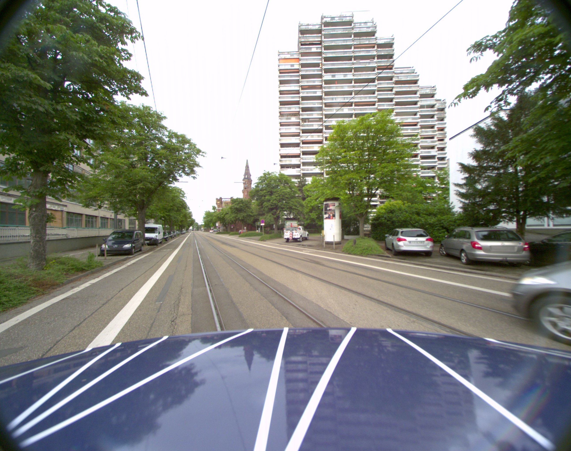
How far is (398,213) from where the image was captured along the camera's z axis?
1901cm

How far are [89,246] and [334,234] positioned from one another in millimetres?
22076

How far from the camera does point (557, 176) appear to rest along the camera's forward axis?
26.2 feet

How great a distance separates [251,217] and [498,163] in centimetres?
4996

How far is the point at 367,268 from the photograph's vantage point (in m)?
8.31

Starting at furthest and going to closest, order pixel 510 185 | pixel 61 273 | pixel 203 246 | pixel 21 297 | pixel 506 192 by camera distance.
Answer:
pixel 203 246, pixel 506 192, pixel 510 185, pixel 61 273, pixel 21 297

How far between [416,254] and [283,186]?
22712 millimetres

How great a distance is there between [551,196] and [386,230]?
9307 mm

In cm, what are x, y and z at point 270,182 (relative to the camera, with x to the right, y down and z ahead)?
(-253, -712, 3122)

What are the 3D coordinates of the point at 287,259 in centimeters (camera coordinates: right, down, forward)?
(3, 173, 1099)

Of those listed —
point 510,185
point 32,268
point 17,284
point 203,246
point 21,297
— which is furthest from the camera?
point 203,246

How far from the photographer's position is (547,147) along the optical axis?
21.3 ft

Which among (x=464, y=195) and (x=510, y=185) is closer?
(x=510, y=185)

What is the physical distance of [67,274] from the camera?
723 centimetres

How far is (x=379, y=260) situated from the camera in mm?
10155

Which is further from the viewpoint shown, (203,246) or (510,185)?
(203,246)

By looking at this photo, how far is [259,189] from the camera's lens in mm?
30664

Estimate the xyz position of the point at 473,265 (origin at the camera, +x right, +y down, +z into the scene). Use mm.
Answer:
(7809, 1566, 8396)

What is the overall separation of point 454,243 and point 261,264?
8.79 meters

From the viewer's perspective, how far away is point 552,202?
1118 cm

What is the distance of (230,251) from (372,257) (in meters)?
9.85

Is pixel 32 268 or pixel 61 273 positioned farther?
pixel 61 273

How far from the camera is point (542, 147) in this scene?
6865 mm
